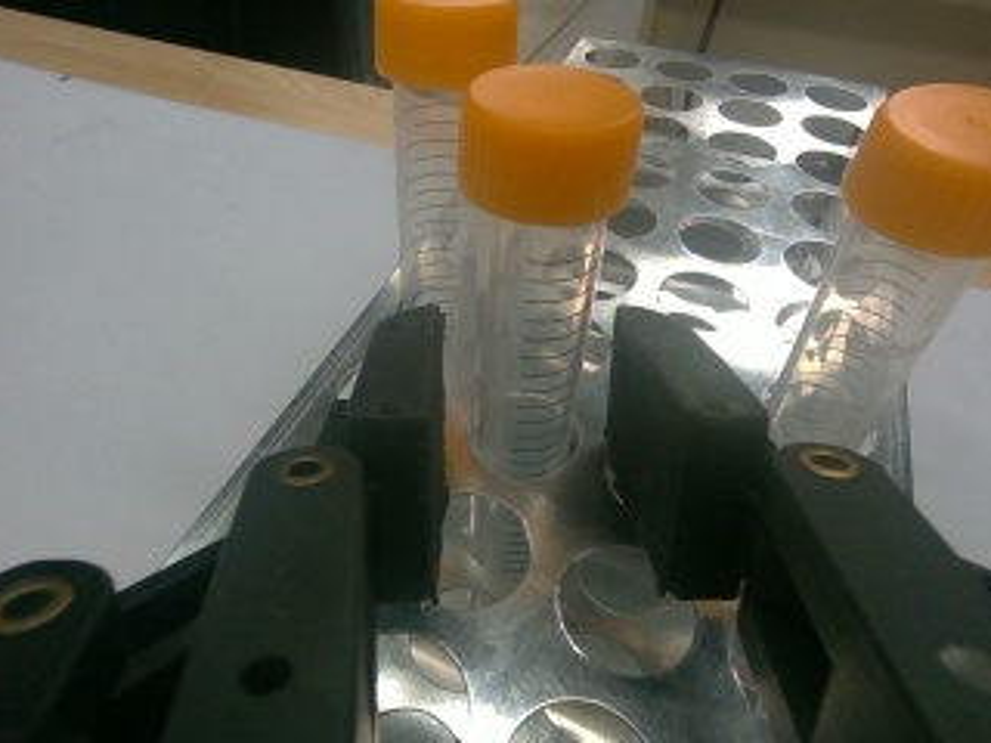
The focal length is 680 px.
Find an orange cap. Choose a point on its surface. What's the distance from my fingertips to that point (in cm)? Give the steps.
Where the fingertips would meet: at (532, 410), depth ≈ 11.2 cm
Orange cap: at (549, 116), depth ≈ 7.2 cm
Forward = object depth - fingertip depth = 7.2 - 11.2 = -4.0 cm
Right of the fingertips ≈ -0.1 cm
Down from the fingertips ≈ -3.4 cm
Total distance = √(forward² + right² + down²) = √((-4.0)² + (-0.1)² + (-3.4)²) = 5.3 cm
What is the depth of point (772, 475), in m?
0.07
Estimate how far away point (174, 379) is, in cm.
21.5
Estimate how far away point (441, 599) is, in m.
0.08
